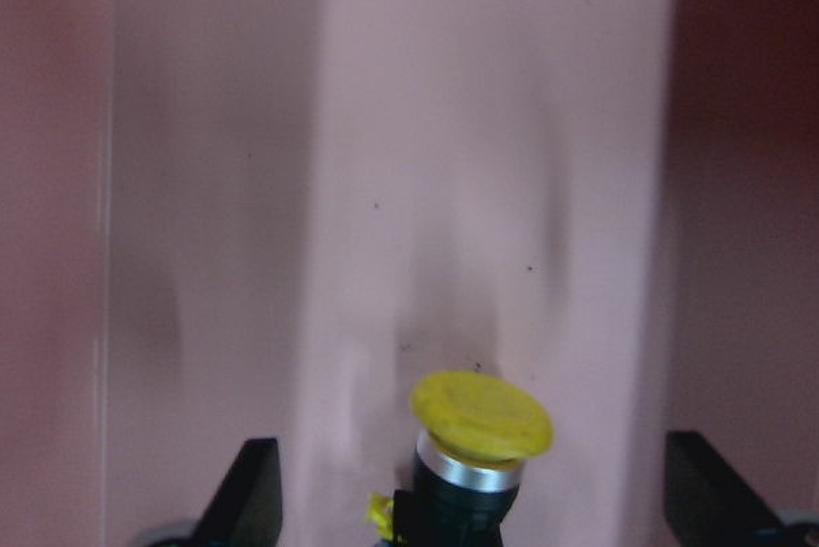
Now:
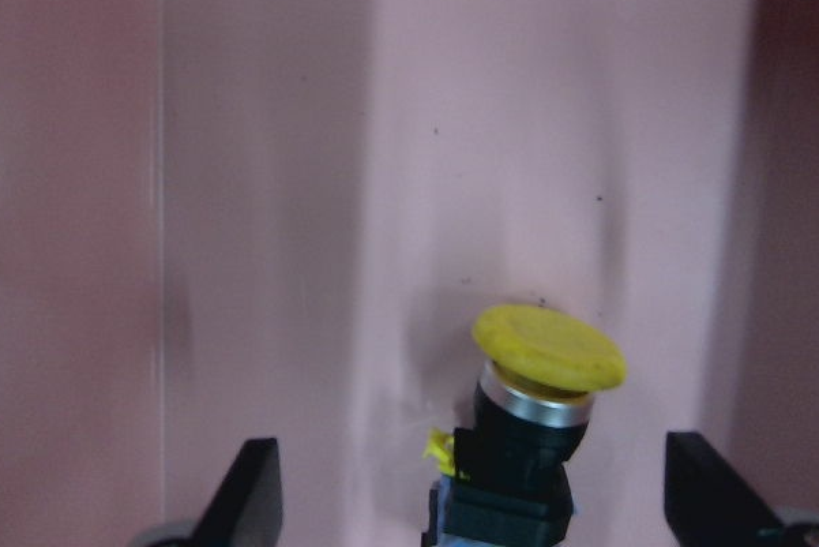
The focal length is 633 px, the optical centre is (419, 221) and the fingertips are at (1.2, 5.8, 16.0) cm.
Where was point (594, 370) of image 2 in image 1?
[522, 437]
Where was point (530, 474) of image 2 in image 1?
[465, 537]
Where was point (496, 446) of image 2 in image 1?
[432, 512]
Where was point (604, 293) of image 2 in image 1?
[536, 358]
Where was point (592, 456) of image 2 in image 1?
[526, 514]
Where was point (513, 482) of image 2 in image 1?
[449, 544]
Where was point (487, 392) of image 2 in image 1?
[423, 458]
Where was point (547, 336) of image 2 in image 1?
[479, 403]
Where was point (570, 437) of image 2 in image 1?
[502, 500]
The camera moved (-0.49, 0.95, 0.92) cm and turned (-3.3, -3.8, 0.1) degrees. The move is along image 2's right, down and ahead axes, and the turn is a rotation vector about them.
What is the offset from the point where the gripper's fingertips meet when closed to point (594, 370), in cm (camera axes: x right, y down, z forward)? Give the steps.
Match in image 1: (522, 437)
Lens distortion: small
With the camera's turn undone = (522, 437) rotated by (3.3, 3.8, -0.1) degrees = (564, 399)
Disparity in x = 564 - 594 = -30 px
Pixels from centre = 564 - 419 = 145 px
Depth = (focal length * move right - pixels from centre * move ahead) / disparity = (633 * (-0.49) - 145 * 0.92) / (-30) = (-310.17 - 133.4) / (-30) = -443.57 / (-30) = 14.8 cm
Right of the camera = (x - centre x) * depth / focal length = (594 - 419) * 14.8 / 633 = 4.1 cm
Down from the camera = (y - centre y) * depth / focal length = (370 - 221) * 14.8 / 633 = 3.5 cm
From the fingertips = (right, down, depth) - fingertips = (4.1, 3.5, 14.8) - (1.2, 5.8, 16.0) = (2.9, -2.3, -1.2) cm
Between the fingers? no
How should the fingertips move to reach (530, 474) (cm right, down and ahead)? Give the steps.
Match in image 1: (465, 537)
Lens distortion: small
With the camera's turn undone = (465, 537) rotated by (3.3, 3.8, -0.1) degrees = (506, 495)
Disparity in x = 506 - 530 = -24 px
Pixels from centre = 506 - 419 = 87 px
Depth = (focal length * move right - pixels from centre * move ahead) / disparity = (633 * (-0.49) - 87 * 0.92) / (-24) = (-310.17 - 80.04) / (-24) = -390.21 / (-24) = 16.3 cm
Right of the camera = (x - centre x) * depth / focal length = (530 - 419) * 16.3 / 633 = 2.9 cm
Down from the camera = (y - centre y) * depth / focal length = (474 - 221) * 16.3 / 633 = 6.5 cm
From the fingertips = (right, down, depth) - fingertips = (2.9, 6.5, 16.3) - (1.2, 5.8, 16.0) = (1.7, 0.7, 0.3) cm
Between the fingers? yes
